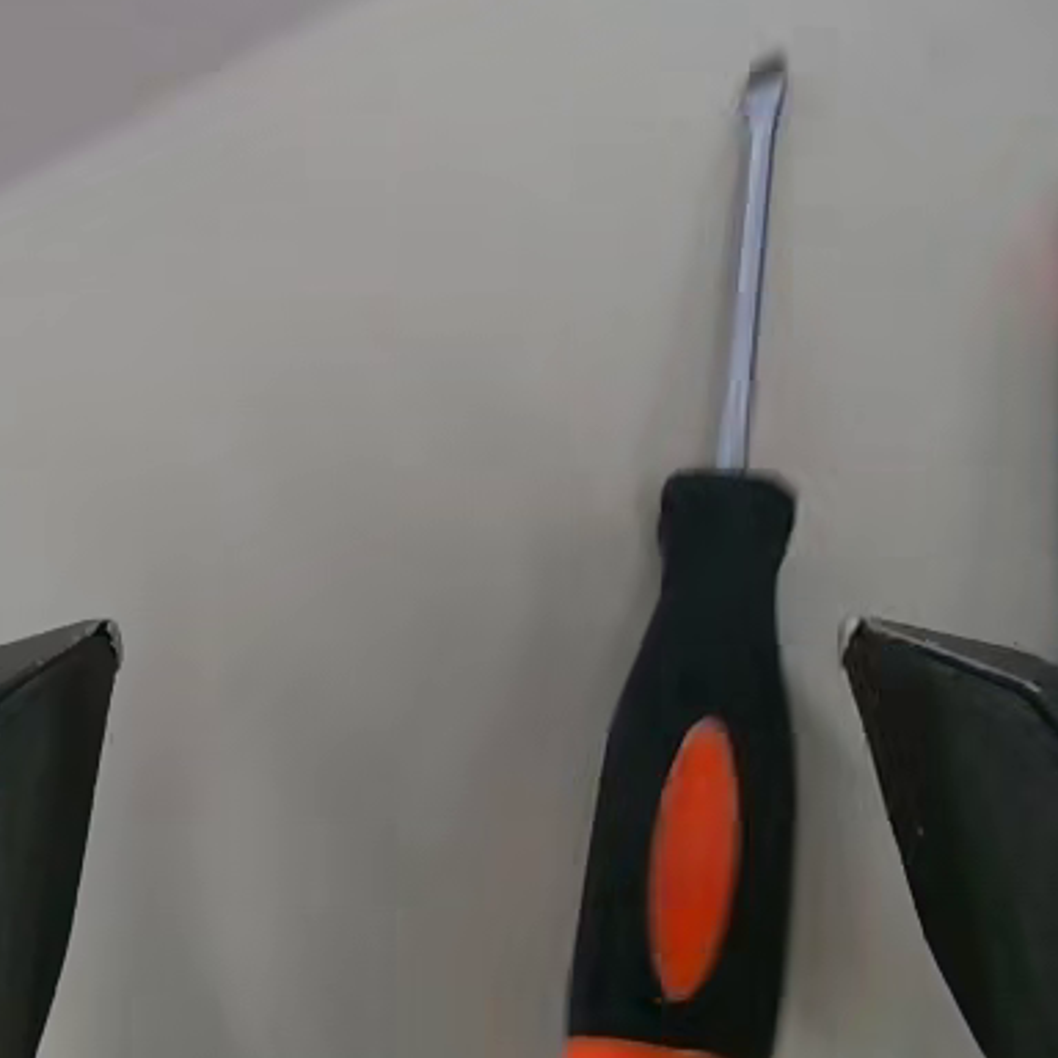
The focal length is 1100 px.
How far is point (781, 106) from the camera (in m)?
0.188
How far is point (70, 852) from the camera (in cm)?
9.0
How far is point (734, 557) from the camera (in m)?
0.140
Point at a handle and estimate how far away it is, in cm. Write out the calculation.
Pixel: (687, 819)
Edge pixels: (599, 804), (791, 826)
Apparent size = √((791 - 599)² + (826 - 804)²) = 193 px
Physical size ≈ 2.2 cm
Distance from the camera = focal length × physical size / apparent size = 1100 × 2.2 / 193 = 12.5 cm
